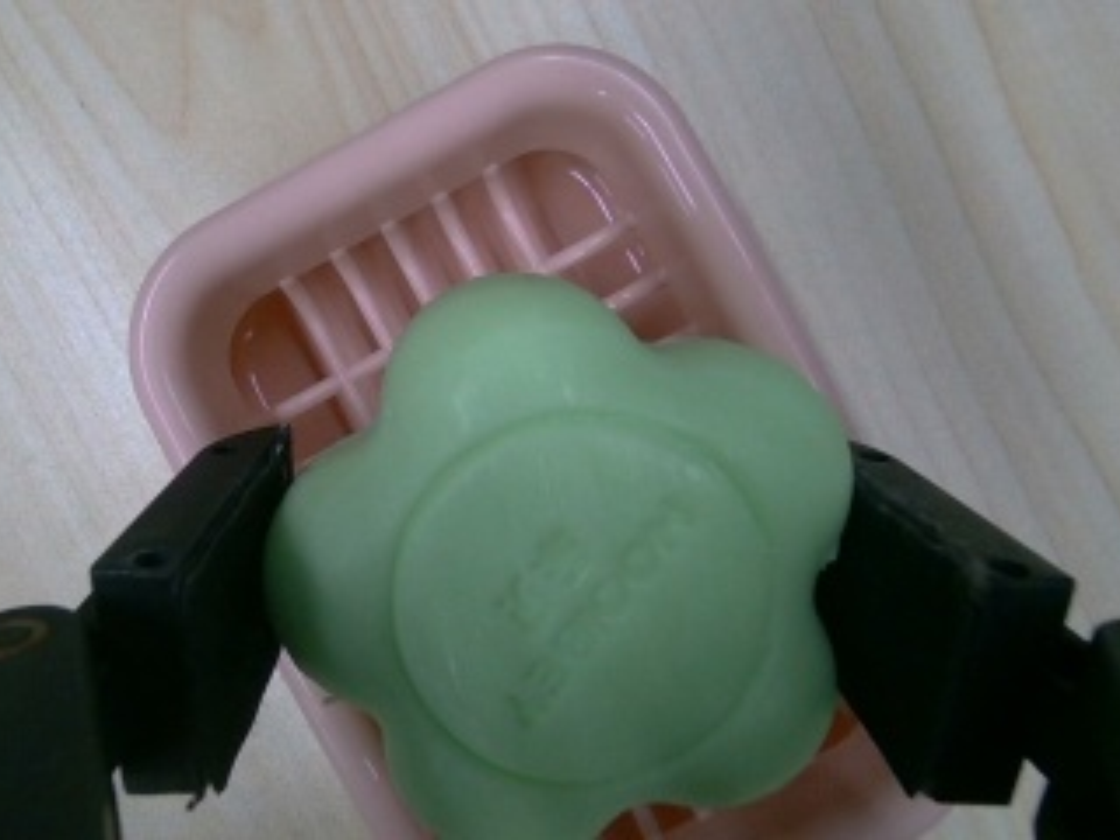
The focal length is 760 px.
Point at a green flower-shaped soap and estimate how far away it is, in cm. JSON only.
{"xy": [558, 568], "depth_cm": 7.1}
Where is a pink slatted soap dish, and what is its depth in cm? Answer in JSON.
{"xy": [421, 225], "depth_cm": 11.8}
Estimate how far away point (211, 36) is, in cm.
13.7
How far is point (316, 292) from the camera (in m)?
0.122
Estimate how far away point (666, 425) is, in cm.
7.1
